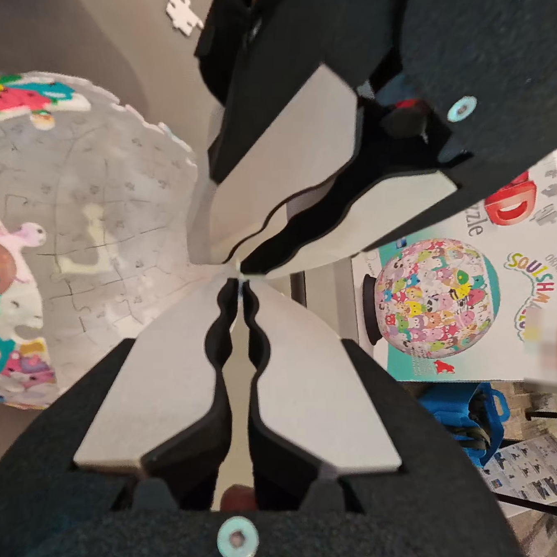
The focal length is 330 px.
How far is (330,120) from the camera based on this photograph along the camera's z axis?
8.9 cm

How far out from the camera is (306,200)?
0.160 meters

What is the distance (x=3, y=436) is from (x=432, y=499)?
19.4 cm

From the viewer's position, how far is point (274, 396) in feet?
0.246

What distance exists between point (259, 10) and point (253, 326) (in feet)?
0.242

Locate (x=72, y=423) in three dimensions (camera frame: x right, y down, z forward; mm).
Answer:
(-44, 31, 63)

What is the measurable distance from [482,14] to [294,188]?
2.05 inches

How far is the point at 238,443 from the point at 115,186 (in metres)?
0.210

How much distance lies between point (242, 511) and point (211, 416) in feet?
0.074

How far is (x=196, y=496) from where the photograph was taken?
0.205m

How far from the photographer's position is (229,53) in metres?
0.093

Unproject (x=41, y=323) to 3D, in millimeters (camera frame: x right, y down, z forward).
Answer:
(-61, 12, 78)

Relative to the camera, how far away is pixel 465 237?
0.338 metres

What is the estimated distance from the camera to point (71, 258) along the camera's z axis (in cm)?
9.2

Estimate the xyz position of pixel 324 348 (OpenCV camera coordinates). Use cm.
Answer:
(1.2, 2.0, 9.2)

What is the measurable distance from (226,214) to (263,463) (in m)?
0.075

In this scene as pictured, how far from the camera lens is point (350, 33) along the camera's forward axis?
74 mm

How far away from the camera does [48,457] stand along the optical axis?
2.19 inches
